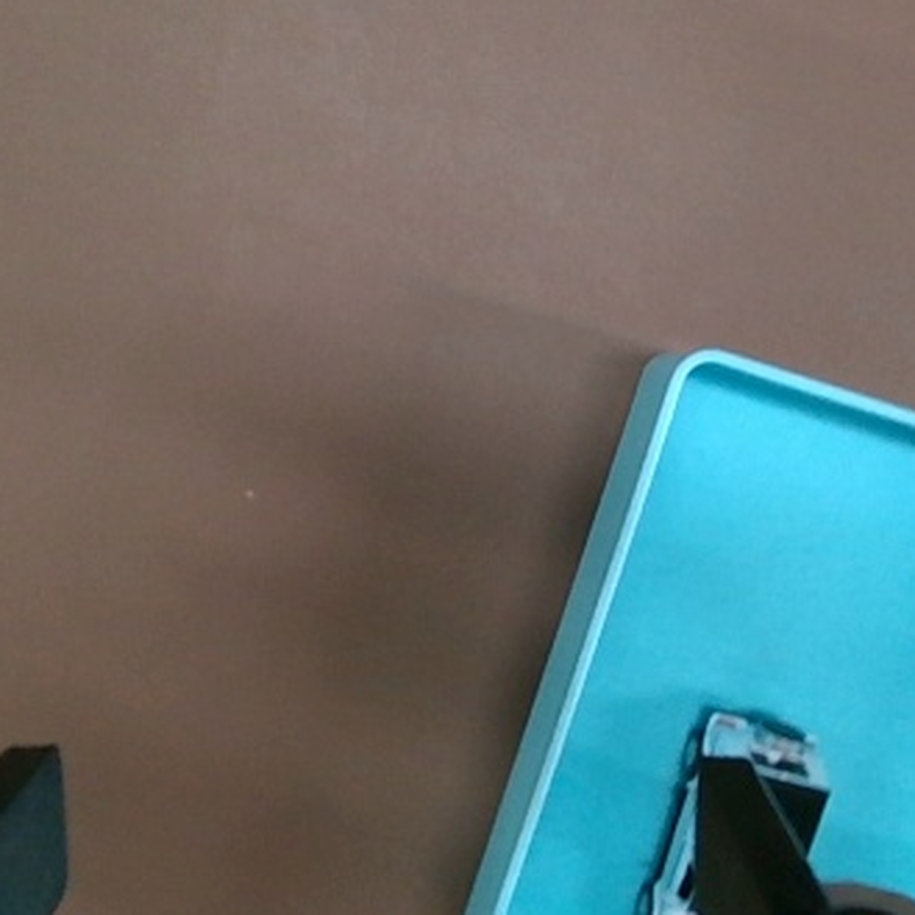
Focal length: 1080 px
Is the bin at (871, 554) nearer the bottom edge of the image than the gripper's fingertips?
no
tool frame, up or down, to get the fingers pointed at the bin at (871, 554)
down
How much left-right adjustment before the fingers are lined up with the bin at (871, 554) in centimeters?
20.2 centimeters right
